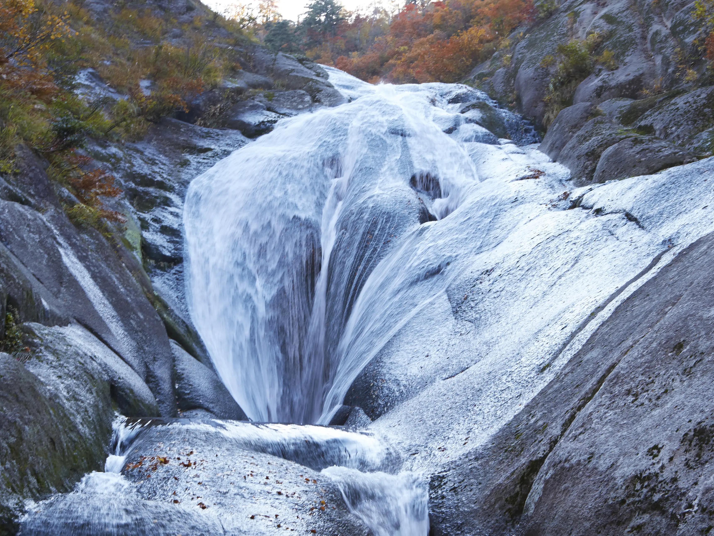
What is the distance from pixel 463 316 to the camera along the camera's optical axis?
659 cm

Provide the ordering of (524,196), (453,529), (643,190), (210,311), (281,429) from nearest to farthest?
(453,529), (281,429), (643,190), (524,196), (210,311)

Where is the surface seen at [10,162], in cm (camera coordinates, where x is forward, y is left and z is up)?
(688, 439, 134)

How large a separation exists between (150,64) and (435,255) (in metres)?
11.6

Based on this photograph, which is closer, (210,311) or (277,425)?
(277,425)

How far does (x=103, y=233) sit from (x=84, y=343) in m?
3.05

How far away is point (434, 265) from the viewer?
7849mm

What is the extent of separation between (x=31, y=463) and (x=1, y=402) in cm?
46

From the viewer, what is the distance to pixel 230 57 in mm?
18217

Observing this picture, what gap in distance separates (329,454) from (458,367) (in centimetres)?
173

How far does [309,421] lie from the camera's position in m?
8.24

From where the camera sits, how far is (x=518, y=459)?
4077 millimetres

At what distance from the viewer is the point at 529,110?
15.4 metres

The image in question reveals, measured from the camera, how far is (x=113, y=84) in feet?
45.1

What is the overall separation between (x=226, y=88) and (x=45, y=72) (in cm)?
498

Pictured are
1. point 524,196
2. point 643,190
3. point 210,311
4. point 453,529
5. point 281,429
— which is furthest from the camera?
point 210,311

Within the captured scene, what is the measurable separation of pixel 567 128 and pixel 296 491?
34.7 ft

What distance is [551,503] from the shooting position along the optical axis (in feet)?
11.4

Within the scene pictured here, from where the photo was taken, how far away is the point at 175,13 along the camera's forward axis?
773 inches

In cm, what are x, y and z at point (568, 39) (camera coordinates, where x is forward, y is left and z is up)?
(1626, -647, 697)

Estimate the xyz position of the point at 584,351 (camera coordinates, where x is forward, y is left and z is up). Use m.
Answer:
(4.48, -1.92, -0.71)

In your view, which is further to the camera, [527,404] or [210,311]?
[210,311]

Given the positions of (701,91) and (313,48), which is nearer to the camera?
(701,91)
